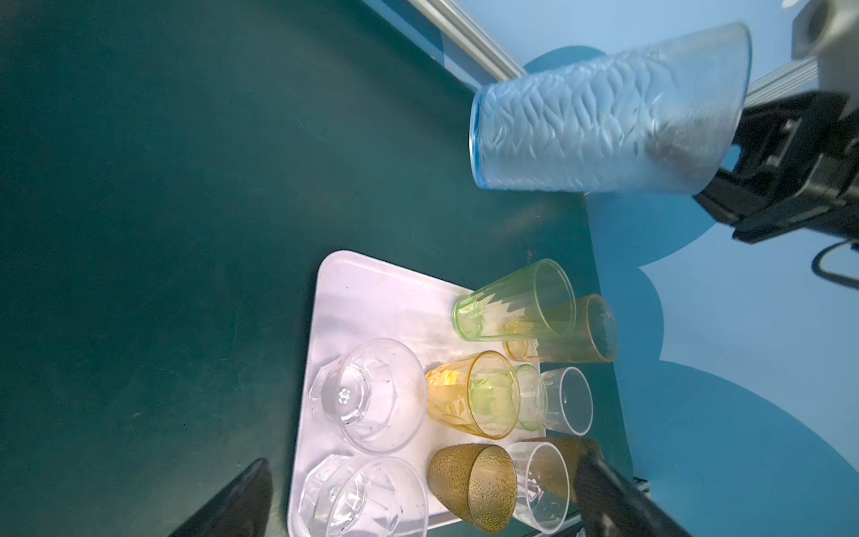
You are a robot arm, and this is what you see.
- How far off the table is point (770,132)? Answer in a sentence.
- Its height is 12.3 inches.
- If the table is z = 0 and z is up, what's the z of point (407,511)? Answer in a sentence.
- Its height is 2.9 inches.
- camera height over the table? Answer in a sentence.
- It's 11.9 inches up.
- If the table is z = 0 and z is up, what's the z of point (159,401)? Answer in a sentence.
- It's 0.0 inches up.
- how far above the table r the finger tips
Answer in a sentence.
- The tips are 8.6 inches up.
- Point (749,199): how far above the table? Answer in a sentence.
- Its height is 11.7 inches.
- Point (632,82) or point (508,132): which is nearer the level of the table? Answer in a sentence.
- It's point (508,132).
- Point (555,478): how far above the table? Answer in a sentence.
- It's 2.8 inches up.
